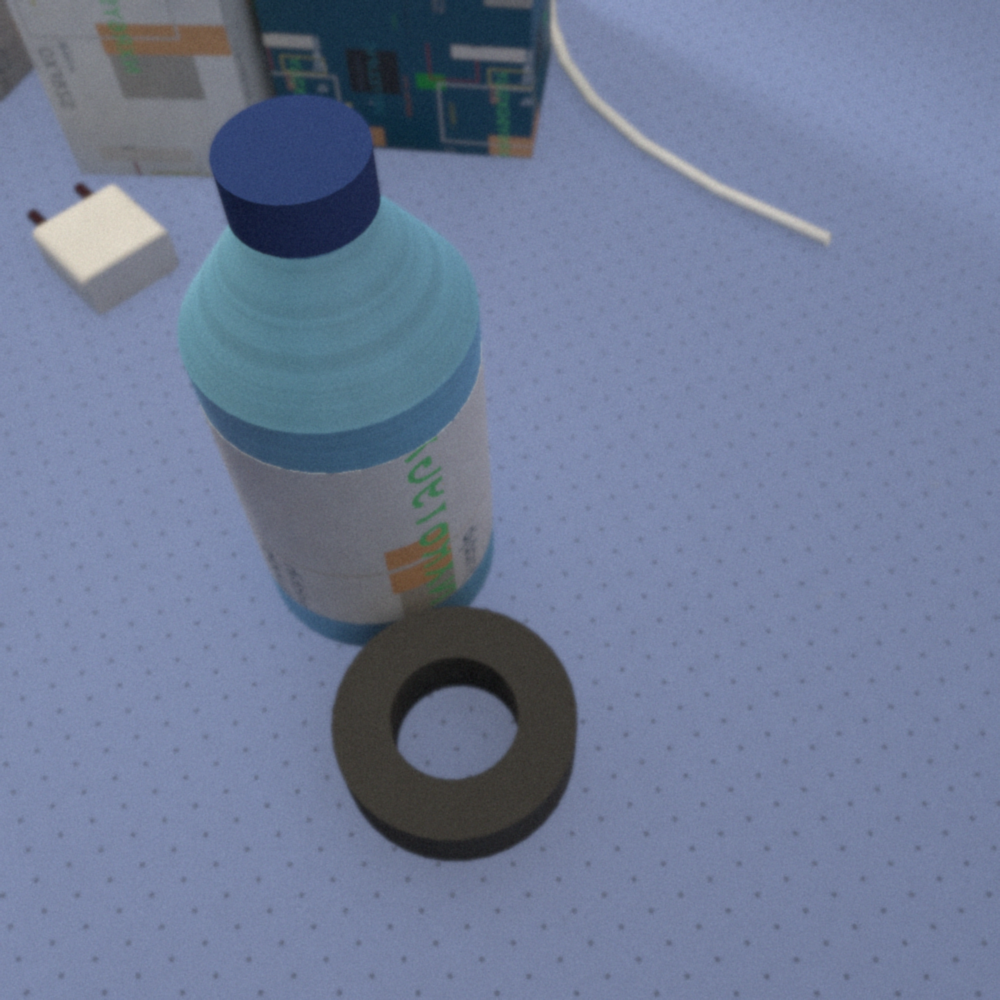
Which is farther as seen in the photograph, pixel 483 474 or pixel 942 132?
pixel 942 132

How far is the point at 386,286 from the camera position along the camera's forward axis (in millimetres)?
220

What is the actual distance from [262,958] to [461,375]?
147 millimetres

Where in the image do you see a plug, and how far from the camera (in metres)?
[105, 247], 0.371 metres

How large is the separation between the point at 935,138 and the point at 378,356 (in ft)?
0.941

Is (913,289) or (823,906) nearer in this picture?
(823,906)

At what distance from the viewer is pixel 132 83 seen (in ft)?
1.250

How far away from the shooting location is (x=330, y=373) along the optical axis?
0.221m

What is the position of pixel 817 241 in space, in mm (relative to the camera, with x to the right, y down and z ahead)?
(109, -89, 386)

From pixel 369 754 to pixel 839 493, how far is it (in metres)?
0.159

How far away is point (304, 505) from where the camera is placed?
0.821ft

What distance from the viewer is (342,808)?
287mm

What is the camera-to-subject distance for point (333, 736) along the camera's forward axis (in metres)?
0.278

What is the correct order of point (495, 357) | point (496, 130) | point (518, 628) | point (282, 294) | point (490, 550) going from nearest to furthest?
point (282, 294)
point (518, 628)
point (490, 550)
point (495, 357)
point (496, 130)

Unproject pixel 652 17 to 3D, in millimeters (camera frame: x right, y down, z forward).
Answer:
(62, -197, 459)

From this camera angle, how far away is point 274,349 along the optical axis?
0.722 feet

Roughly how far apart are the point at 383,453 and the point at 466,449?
0.095ft

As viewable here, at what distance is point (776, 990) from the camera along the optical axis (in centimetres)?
26.1
